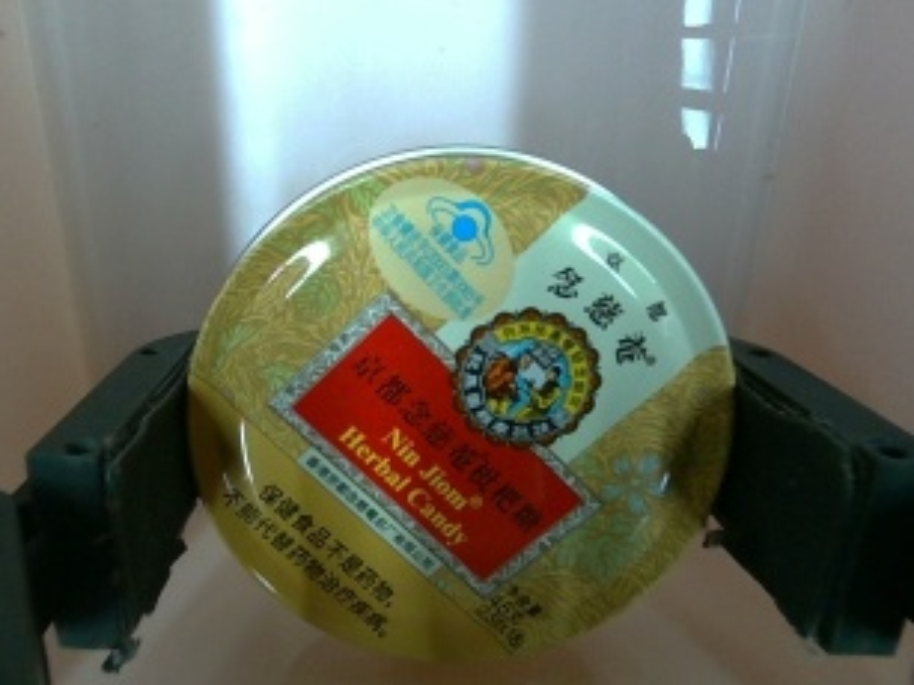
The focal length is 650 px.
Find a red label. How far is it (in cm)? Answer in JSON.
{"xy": [480, 492], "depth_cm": 7.2}
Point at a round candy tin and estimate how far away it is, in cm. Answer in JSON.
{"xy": [462, 367], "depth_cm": 6.8}
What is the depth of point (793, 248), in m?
0.133
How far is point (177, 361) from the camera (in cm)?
8.4
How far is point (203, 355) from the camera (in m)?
0.074
